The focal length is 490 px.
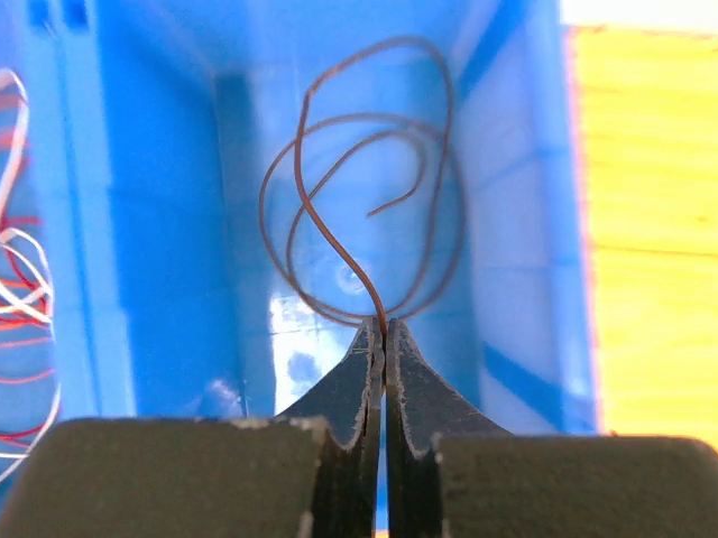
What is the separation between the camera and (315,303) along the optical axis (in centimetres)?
25.4

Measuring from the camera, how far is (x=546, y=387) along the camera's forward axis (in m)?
0.159

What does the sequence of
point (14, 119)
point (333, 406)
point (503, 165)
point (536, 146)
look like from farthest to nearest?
point (14, 119) > point (503, 165) > point (536, 146) > point (333, 406)

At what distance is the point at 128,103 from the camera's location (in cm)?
16.3

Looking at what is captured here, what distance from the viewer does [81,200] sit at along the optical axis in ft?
0.482

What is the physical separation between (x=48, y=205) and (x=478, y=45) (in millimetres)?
170

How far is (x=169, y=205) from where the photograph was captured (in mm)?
188

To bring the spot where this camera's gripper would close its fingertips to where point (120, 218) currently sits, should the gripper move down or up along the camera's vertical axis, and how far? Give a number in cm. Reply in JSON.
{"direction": "up", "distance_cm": 3.4}

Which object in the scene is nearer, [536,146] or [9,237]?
[536,146]

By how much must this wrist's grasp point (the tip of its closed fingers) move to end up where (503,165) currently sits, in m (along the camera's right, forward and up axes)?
(0.048, 0.038, 0.059)

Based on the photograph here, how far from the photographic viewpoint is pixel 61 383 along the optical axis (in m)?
0.146

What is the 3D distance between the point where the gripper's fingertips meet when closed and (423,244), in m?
0.110

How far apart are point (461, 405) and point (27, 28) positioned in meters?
0.160

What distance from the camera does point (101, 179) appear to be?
14.8 centimetres

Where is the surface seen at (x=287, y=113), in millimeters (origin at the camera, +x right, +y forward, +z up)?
(-36, 252, 80)

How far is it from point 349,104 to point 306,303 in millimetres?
105

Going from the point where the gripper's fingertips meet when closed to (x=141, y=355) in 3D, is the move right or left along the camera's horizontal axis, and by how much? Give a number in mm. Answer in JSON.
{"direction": "left", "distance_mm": 76}

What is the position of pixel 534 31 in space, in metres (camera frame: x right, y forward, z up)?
(0.054, 0.145, 0.073)

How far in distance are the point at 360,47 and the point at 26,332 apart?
0.223 metres

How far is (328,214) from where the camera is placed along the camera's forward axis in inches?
9.95

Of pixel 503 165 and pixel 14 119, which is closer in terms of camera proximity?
pixel 503 165

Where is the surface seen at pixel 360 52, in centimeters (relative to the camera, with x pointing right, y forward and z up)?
(0.1, 25.1, 11.2)

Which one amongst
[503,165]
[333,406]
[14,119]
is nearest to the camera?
[333,406]

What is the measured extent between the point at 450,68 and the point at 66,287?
0.652 ft

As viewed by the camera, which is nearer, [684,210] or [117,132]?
[117,132]

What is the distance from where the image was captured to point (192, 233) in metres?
0.207

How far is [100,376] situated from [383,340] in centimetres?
8.7
